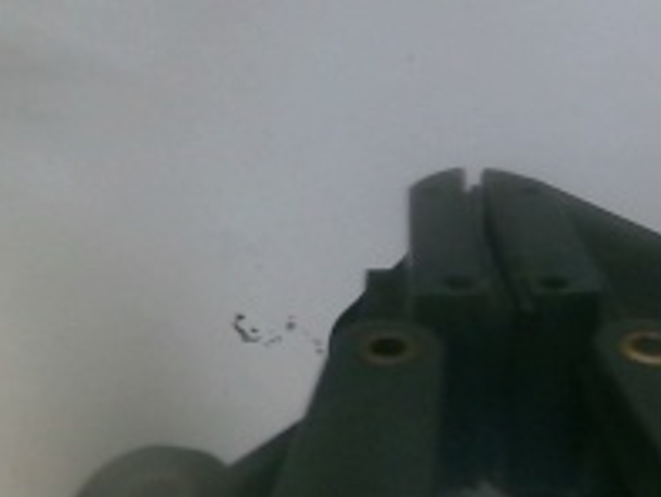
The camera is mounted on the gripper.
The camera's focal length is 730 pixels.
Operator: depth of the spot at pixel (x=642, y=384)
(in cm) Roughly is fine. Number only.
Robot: 6
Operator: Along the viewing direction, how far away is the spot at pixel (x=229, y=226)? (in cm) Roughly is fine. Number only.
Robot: 25
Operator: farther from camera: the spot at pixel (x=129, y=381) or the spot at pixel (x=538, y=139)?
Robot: spot at pixel (x=538, y=139)
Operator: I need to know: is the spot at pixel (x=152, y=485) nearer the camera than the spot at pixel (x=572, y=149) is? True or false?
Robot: True.
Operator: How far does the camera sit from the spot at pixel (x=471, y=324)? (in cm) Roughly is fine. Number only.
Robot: 8
